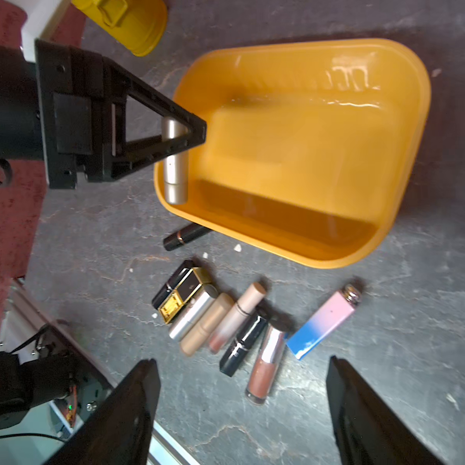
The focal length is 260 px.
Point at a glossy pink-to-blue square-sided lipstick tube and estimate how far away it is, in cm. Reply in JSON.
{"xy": [338, 307], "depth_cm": 22.9}
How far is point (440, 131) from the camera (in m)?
0.221
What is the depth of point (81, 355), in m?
0.443
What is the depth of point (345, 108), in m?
0.259
